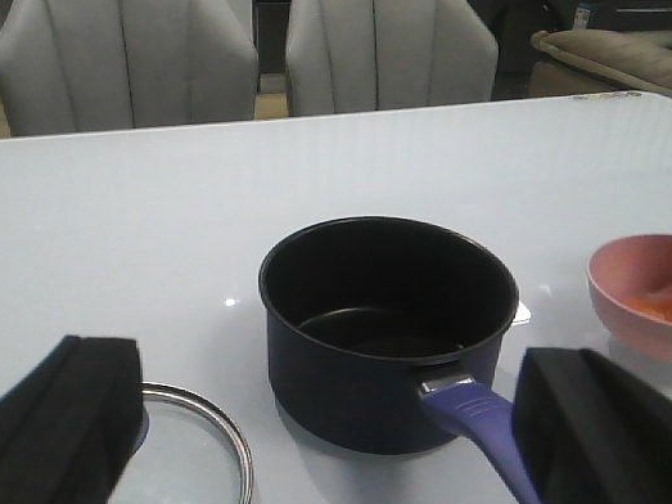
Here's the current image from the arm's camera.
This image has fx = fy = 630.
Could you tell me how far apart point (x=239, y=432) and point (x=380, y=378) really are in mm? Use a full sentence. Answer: The Euclidean distance from point (x=239, y=432) to point (x=380, y=378) measures 109 millimeters.
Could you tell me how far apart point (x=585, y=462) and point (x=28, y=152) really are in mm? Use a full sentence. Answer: The Euclidean distance from point (x=585, y=462) to point (x=28, y=152) measures 832 millimeters.
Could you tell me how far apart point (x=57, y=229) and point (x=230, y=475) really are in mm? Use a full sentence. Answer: The Euclidean distance from point (x=57, y=229) to point (x=230, y=475) measures 358 millimeters.
